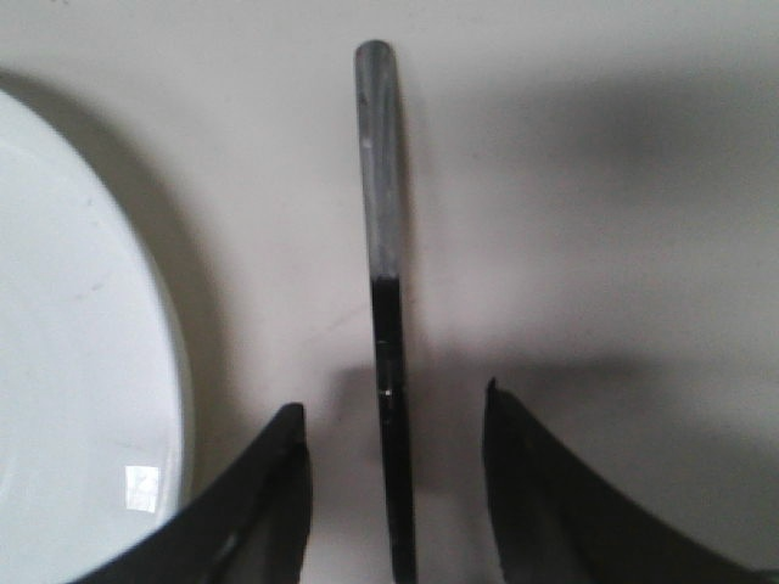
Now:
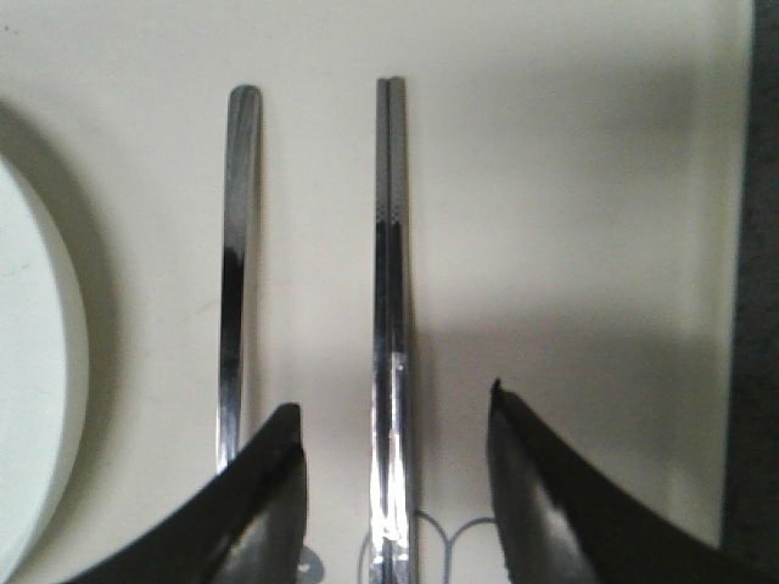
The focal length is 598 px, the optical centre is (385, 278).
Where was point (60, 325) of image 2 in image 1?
[168, 358]
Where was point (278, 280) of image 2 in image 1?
[435, 281]
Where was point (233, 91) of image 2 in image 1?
[358, 51]
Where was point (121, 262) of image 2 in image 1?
[223, 275]
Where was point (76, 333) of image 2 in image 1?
[185, 368]
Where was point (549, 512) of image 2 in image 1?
on the gripper
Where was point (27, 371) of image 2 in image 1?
[105, 425]
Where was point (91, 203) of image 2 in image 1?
[179, 205]
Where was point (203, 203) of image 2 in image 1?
[328, 193]
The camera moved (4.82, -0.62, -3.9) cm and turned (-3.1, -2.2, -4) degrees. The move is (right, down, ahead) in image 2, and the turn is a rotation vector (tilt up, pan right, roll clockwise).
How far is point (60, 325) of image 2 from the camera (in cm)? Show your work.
Same point in image 1: (168, 358)
Lens distortion: small
Corrected for the turn = (168, 358) rotated by (3.1, 2.2, 4) degrees = (191, 310)
Shift in x = 191 − 60 = 131 px
Pixels from centre = 191 − 385 = -194 px
Depth = (focal length × move right − pixels from centre × move ahead) ÷ shift = (598 × 4.82 − (-194) × (-3.9)) ÷ 131 = (2882.36 − 756.6) ÷ 131 = 2125.76 ÷ 131 = 16.2 cm
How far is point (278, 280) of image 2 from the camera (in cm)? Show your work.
Same point in image 1: (435, 281)
Lens distortion: small
Corrected for the turn = (435, 281) rotated by (3.1, 2.2, 4) degrees = (459, 253)
Shift in x = 459 − 278 = 181 px
Pixels from centre = 459 − 385 = 74 px
Depth = (focal length × move right − pixels from centre × move ahead) ÷ shift = (598 × 4.82 − 74 × (-3.9)) ÷ 181 = (2882.36 − (-288.6)) ÷ 181 = 3170.96 ÷ 181 = 17.5 cm
